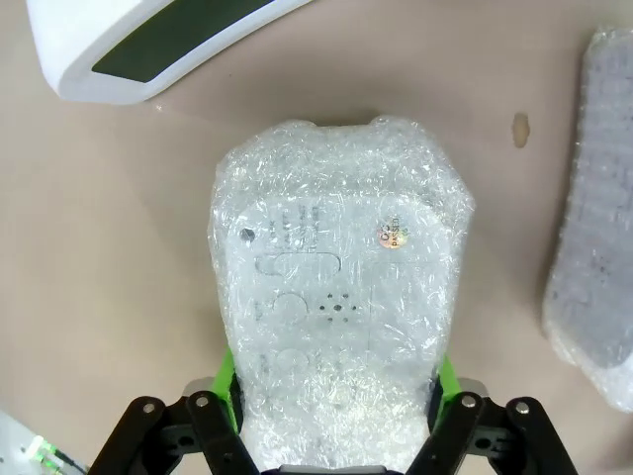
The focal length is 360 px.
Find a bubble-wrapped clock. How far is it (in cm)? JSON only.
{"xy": [336, 298], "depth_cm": 10.1}
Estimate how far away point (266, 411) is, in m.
0.12
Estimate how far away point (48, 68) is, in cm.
7.4
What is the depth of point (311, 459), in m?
0.12
